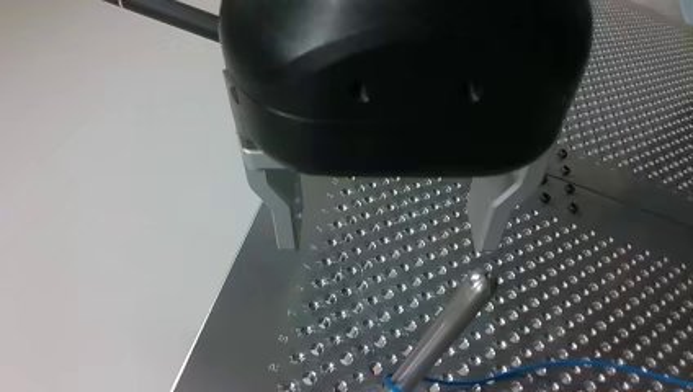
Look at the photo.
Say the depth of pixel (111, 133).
about 40.8 cm
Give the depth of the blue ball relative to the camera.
can't see any blue ball
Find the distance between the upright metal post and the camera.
about 20.4 cm
